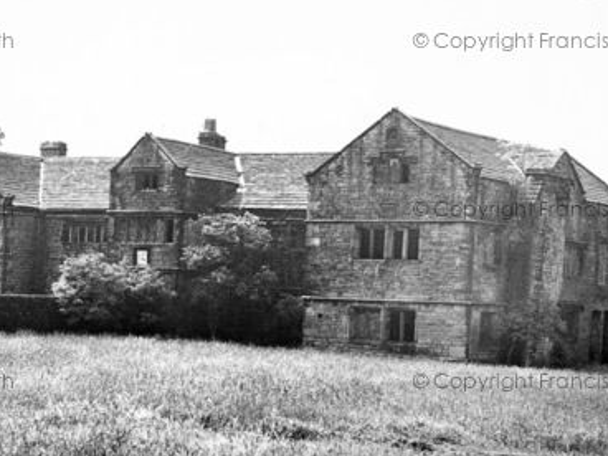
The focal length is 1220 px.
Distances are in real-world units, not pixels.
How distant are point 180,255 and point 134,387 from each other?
26064 millimetres

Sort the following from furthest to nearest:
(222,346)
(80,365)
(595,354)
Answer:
(595,354), (222,346), (80,365)

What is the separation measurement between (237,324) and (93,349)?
41.9 ft

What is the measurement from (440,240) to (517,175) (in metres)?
4.61

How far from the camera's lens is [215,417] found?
21884 mm

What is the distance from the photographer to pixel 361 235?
46.7 meters

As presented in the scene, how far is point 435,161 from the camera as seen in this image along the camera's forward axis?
44721mm

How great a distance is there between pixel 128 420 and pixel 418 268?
26585 millimetres

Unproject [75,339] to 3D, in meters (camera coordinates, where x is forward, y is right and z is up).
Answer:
(42.21, -8.01, -3.92)

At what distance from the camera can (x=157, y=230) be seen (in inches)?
2046

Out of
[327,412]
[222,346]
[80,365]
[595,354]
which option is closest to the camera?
[327,412]

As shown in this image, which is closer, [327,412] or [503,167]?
[327,412]

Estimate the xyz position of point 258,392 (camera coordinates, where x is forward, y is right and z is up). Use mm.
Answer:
(25597, -958, -3456)

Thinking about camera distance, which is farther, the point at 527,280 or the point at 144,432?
the point at 527,280

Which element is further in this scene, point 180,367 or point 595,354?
point 595,354

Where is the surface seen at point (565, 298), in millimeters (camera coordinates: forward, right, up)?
(47307, 9966, -2676)

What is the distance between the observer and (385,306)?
45.6 metres

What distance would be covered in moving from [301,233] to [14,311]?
1216 cm

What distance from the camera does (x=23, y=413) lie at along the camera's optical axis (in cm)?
1955

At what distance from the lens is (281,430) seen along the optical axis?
69.8ft

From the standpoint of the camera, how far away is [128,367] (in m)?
30.1

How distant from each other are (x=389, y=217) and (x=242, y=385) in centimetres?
2011

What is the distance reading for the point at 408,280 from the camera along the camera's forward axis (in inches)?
1779
